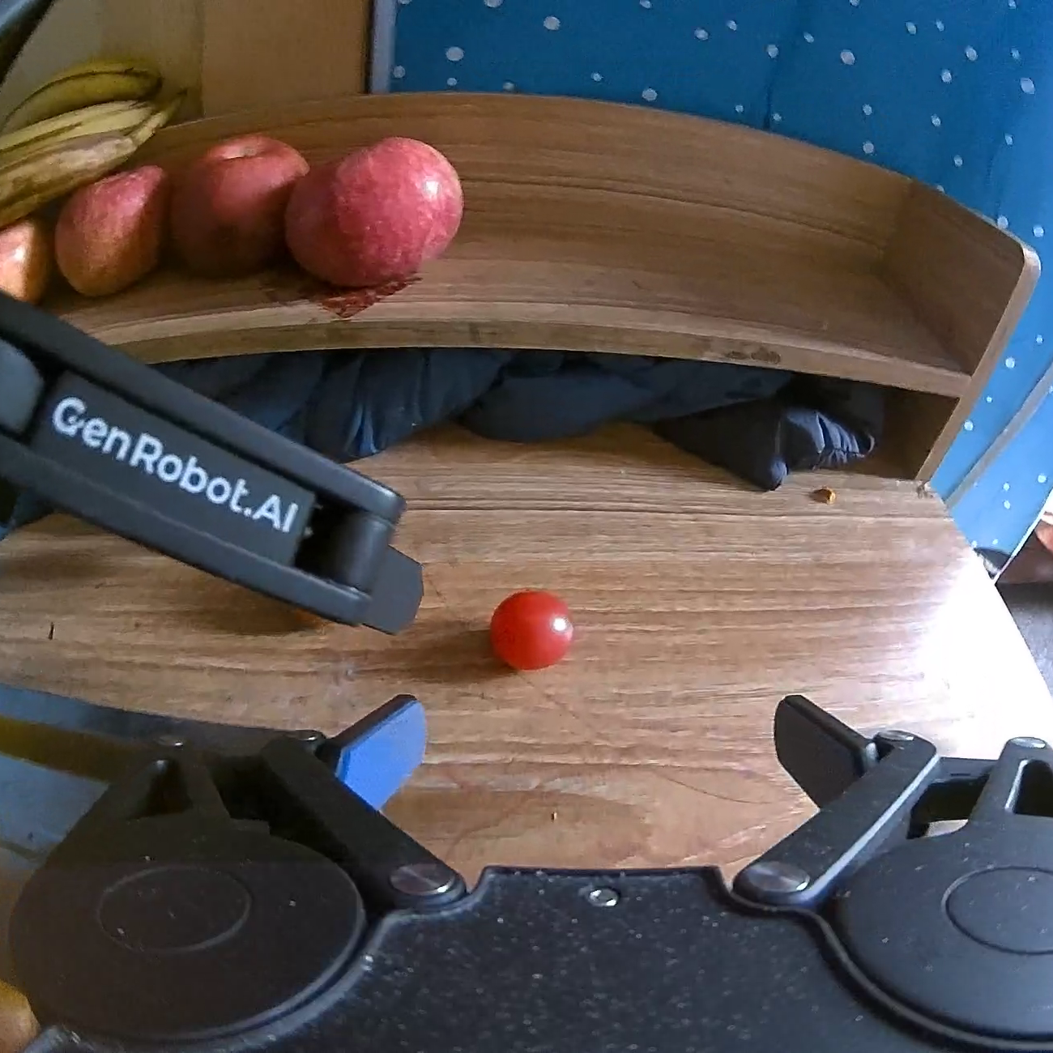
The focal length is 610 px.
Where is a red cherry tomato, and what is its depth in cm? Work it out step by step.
Location: (533, 627)
Endpoints: (490, 630), (573, 630)
Apparent span = 573 - 490 = 83 px
Real span ~ 2.4 cm
Distance from the camera = focal length * real span / apparent span = 610 * 2.4 / 83 = 17.6 cm
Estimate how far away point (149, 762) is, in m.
0.07
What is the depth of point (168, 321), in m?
0.18
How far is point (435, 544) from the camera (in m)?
0.21
